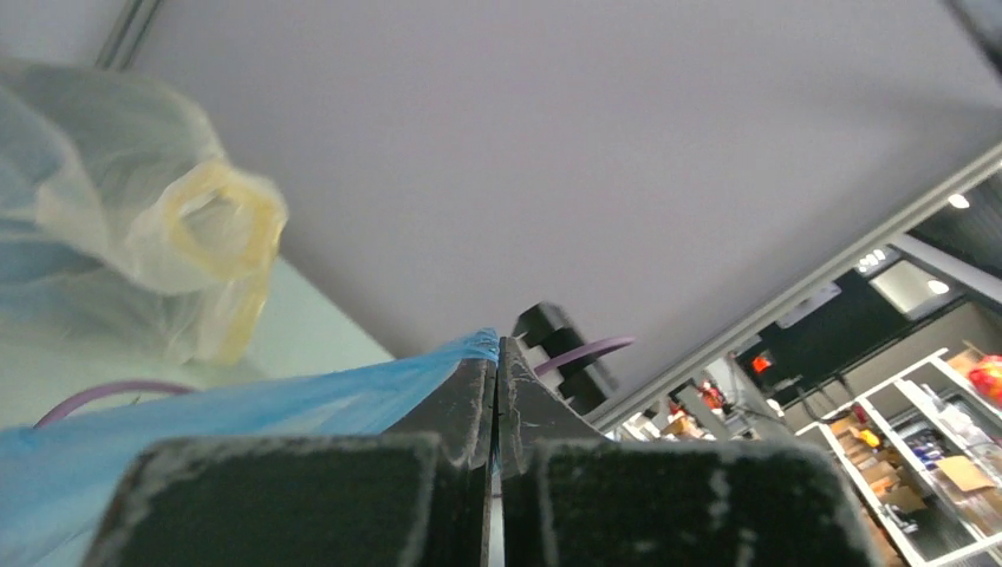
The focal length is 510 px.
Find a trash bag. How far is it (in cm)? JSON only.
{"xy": [127, 194], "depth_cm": 49.5}
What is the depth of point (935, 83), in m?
0.688
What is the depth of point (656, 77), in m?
0.732
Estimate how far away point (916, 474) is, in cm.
358.1
